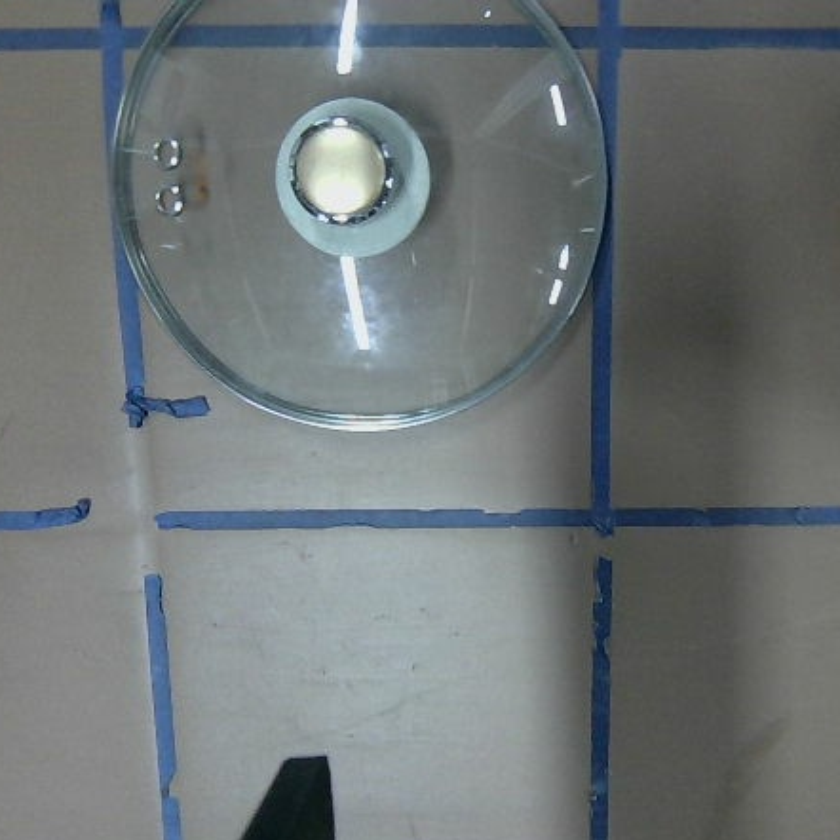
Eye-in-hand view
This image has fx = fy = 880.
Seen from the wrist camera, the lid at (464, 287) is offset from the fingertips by 44 millimeters to the left.
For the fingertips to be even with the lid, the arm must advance 297 millimeters.
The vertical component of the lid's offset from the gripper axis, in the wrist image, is 113 millimeters up.
